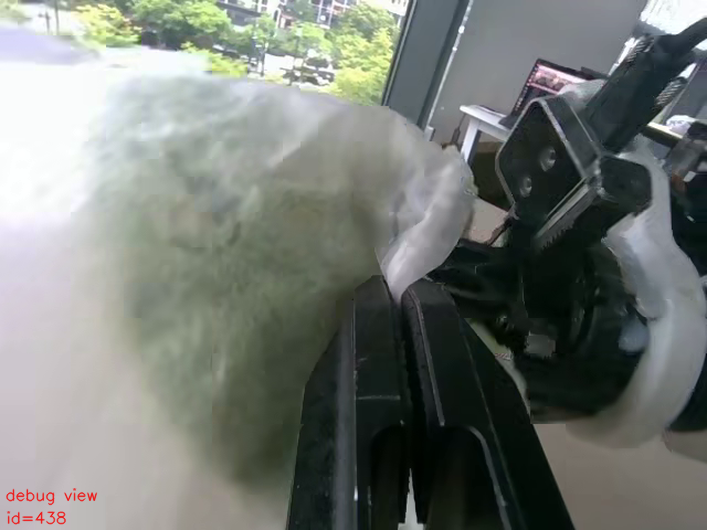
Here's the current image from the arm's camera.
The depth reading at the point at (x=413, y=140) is 0.11 m.
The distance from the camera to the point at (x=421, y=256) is 0.09 m.
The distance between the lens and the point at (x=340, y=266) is 0.09 m.
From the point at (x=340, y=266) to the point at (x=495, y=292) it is 0.05 m.
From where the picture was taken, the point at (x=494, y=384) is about 0.06 m away.
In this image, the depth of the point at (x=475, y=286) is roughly 0.12 m.
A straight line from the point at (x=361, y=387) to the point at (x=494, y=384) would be 0.02 m long.
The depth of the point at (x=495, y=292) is 0.12 m.
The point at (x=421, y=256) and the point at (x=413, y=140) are 0.03 m apart.
